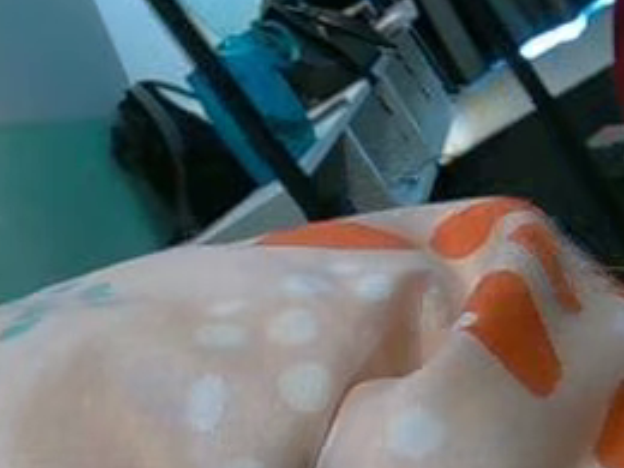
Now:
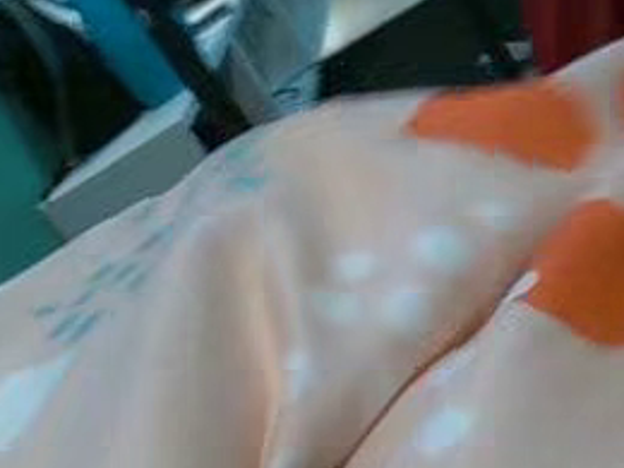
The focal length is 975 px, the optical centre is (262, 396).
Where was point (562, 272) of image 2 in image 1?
moved
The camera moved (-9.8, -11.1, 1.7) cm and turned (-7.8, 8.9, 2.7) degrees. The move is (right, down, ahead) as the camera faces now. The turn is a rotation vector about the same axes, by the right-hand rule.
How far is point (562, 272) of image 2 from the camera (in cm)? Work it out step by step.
In image 1: it moved, so can't triangulate
Depth by eye: about 10.7 cm
